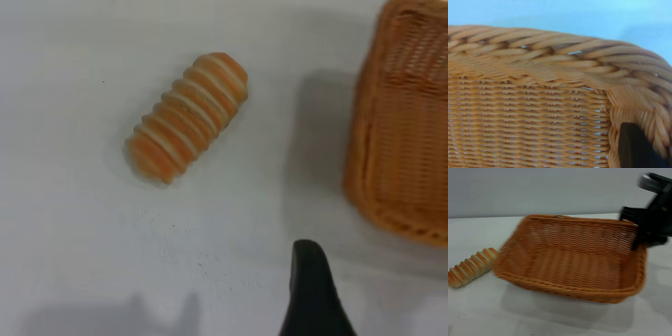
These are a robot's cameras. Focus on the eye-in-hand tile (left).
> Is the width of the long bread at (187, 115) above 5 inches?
No
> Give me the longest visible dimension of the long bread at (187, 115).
4.5 inches end to end.
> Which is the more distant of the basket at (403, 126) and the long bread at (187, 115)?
The basket, by depth.
